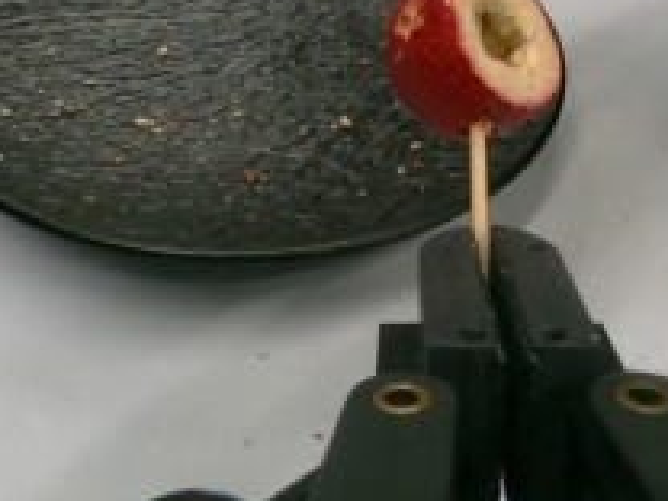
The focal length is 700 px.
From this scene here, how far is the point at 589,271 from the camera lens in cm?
20.0

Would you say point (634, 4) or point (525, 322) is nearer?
point (525, 322)

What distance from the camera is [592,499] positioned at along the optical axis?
70 millimetres

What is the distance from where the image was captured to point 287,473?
0.160 meters

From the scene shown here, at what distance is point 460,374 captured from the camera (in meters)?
0.077

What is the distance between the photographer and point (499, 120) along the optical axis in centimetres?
9.6

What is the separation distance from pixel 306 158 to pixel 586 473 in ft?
0.503

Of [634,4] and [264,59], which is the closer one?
[264,59]

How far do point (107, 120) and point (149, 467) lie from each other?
0.362ft

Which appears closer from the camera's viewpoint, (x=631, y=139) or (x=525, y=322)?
(x=525, y=322)

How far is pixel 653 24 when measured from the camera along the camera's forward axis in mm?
292

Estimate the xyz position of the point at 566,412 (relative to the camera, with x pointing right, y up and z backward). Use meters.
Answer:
(0.026, -0.018, -0.074)

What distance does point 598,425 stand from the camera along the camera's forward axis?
0.213 ft

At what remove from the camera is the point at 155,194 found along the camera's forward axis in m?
0.195

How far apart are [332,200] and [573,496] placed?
12.8 centimetres

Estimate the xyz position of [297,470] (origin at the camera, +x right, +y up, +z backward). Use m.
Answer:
(-0.008, -0.050, -0.161)

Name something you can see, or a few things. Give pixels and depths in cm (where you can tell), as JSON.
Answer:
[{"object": "dark round plate", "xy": [130, 69], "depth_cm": 24.0}, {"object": "thin wooden skewer", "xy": [476, 184]}]

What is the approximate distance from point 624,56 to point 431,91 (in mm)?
218
